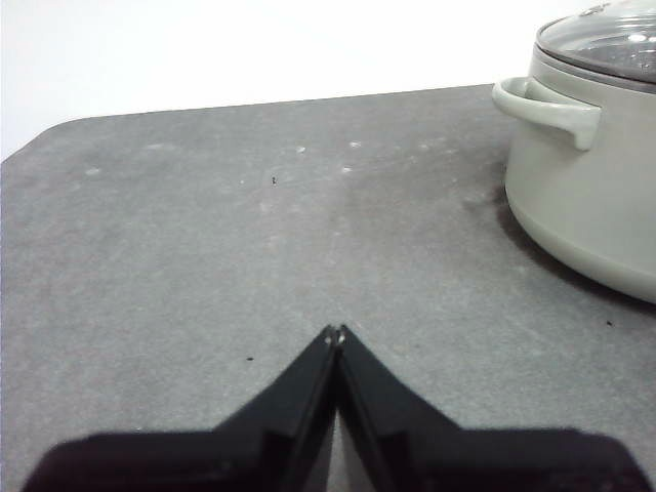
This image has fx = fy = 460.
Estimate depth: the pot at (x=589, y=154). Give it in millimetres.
About 265 mm.
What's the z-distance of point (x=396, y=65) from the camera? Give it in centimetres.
About 71.2 cm.
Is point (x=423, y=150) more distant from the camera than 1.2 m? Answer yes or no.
No.
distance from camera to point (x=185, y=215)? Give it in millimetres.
About 433 mm.
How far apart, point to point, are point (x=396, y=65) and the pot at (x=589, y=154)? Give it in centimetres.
About 50.2 cm.
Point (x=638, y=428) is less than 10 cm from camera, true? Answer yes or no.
No.
